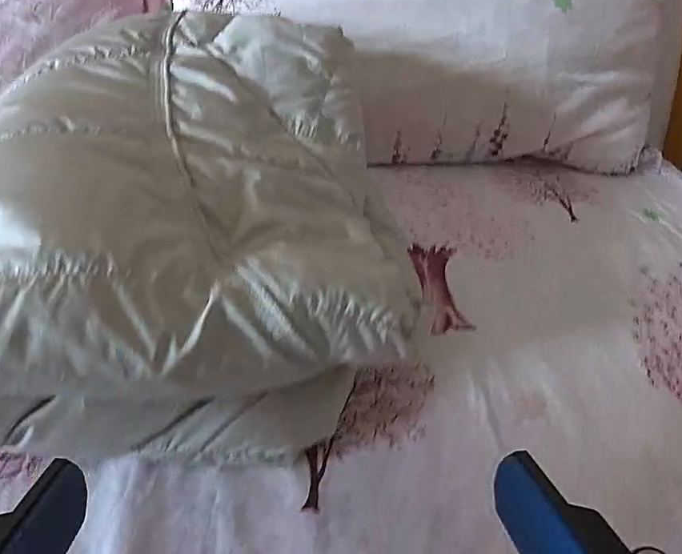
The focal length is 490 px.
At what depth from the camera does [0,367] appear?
0.14 metres

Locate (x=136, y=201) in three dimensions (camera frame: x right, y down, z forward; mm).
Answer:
(-77, -30, 174)

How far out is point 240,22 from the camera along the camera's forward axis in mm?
264

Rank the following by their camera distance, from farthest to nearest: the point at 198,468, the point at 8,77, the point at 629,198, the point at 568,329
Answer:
the point at 629,198 → the point at 8,77 → the point at 568,329 → the point at 198,468

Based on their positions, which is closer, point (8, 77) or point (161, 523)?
point (161, 523)

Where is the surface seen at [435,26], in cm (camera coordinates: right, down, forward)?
(8.8, -22.3, 39.6)

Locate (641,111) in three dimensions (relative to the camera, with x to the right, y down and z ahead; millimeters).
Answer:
(352, -197, 475)

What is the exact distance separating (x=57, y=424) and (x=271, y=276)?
11.6cm

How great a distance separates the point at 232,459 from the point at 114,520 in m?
0.06

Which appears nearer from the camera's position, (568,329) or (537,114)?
(568,329)

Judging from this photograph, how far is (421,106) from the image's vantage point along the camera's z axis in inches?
17.01

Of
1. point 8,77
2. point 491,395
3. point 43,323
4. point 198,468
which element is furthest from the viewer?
point 8,77

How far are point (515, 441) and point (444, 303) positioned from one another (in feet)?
0.36

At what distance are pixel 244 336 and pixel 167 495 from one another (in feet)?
0.30

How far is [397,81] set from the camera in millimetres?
421

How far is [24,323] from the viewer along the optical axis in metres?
0.14

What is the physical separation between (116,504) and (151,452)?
0.103 ft

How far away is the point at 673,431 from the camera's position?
0.23 m

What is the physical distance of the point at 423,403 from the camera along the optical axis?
245 millimetres

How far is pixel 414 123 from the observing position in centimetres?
44.3

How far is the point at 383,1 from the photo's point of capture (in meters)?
0.39

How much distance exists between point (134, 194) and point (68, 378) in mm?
73

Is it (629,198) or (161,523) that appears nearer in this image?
(161,523)
